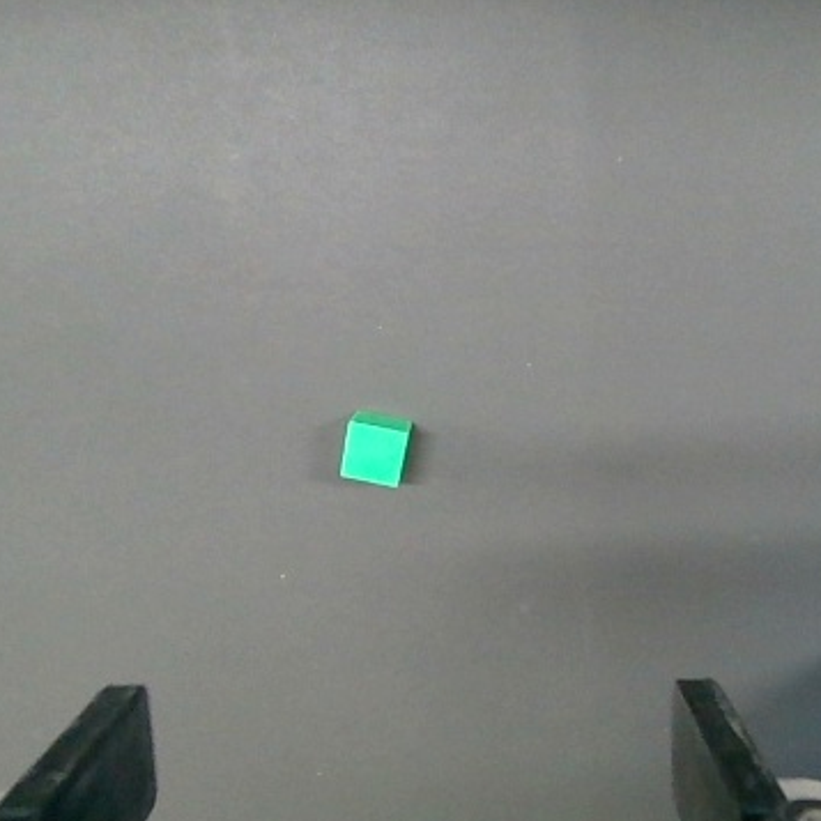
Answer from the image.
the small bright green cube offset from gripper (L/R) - left: 2.0 inches
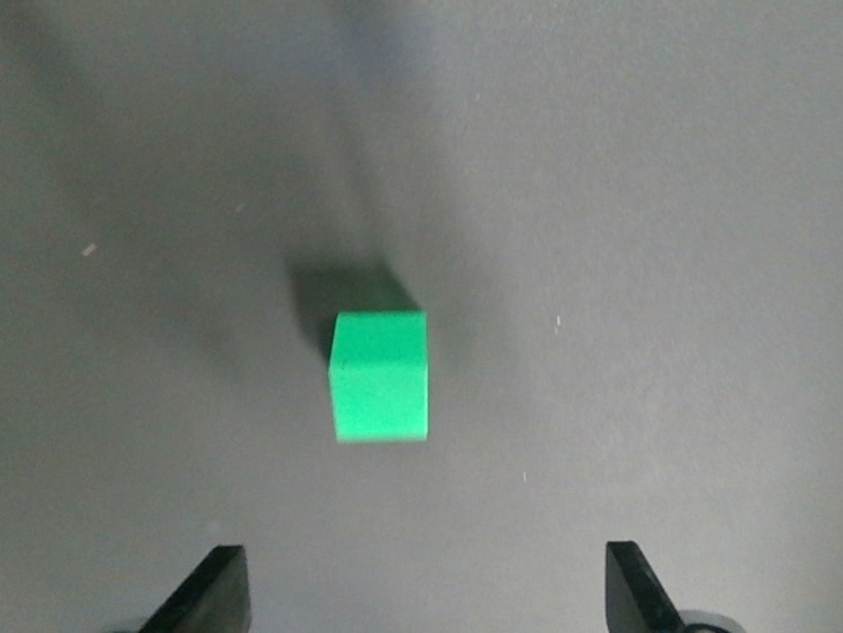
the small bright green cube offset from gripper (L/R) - left: 0.9 inches
